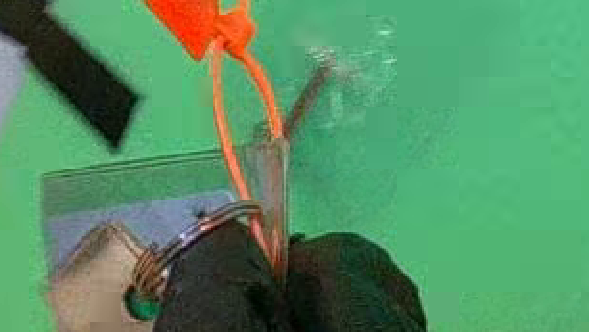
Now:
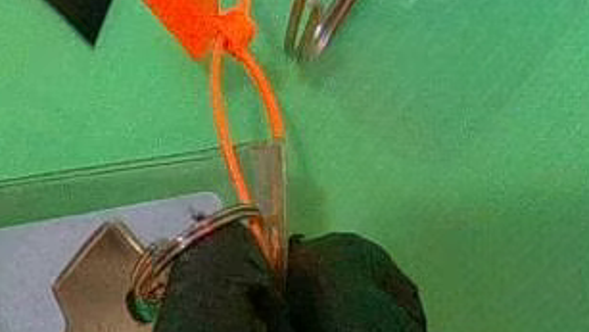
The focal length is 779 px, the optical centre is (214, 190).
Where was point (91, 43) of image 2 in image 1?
[115, 146]
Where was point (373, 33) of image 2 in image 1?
[311, 143]
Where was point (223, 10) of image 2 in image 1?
moved
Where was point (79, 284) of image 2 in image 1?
moved
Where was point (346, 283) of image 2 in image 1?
on the gripper
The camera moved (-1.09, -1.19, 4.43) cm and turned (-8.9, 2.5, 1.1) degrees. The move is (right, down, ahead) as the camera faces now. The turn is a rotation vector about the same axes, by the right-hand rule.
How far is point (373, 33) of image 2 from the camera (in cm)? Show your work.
Same point in image 1: (311, 143)
Lens distortion: small
With the camera's turn undone = (311, 143) rotated by (8.9, -2.5, -1.1) degrees = (276, 18)
Disparity in x = 276 - 373 = -97 px
Pixels from centre = 276 - 214 = 62 px
Depth = (focal length * move right - pixels from centre * move ahead) / disparity = (779 * (-1.09) - 62 * 4.43) / (-97) = (-849.11 - 274.66) / (-97) = -1123.77 / (-97) = 11.6 cm
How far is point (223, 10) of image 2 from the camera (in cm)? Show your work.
Same point in image 1: it moved, so can't triangulate
Estimated depth: about 12.8 cm
